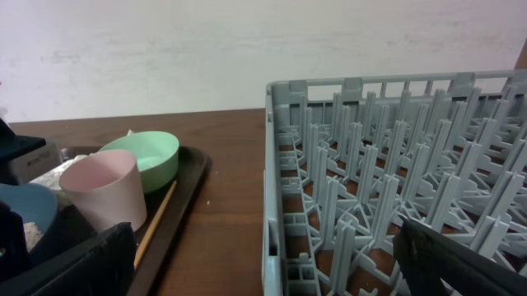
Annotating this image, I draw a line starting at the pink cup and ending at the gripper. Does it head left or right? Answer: Right.
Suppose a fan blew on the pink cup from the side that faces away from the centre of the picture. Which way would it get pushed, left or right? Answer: Right.
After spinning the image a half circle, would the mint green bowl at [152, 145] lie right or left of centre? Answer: Right.
